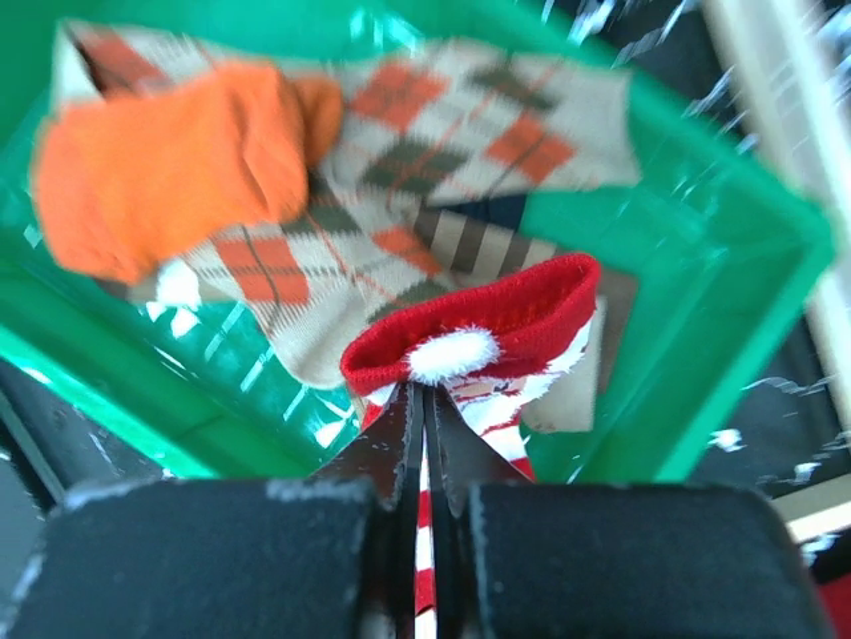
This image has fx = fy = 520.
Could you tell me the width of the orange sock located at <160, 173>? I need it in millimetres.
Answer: 63 mm
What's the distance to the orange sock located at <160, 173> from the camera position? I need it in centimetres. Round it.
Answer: 22 cm
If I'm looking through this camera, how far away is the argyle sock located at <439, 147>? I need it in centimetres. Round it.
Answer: 25 cm
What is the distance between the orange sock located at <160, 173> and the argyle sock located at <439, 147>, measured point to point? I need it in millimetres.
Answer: 127 mm
